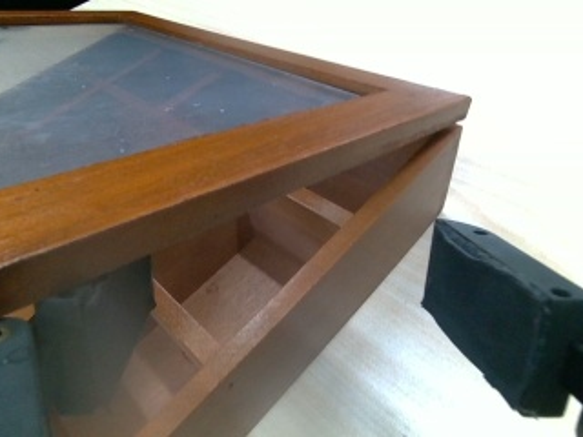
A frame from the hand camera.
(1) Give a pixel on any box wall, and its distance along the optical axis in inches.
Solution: [306, 301], 5.1 in
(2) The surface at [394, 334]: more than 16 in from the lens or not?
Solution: No
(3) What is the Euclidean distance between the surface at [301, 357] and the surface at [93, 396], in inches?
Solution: 3.8 in
